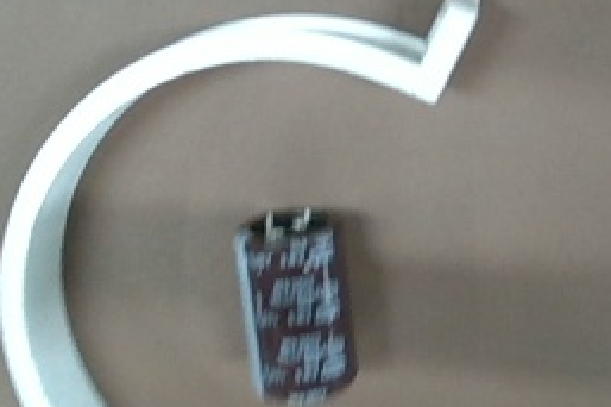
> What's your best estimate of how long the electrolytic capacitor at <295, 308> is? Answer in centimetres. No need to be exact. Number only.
5
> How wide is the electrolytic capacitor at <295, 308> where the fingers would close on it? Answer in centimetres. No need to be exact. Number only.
3
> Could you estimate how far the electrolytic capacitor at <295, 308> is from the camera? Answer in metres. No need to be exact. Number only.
0.24
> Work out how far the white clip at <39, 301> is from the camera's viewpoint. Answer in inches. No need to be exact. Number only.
10
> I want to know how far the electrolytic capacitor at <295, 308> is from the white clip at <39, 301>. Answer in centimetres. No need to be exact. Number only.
8
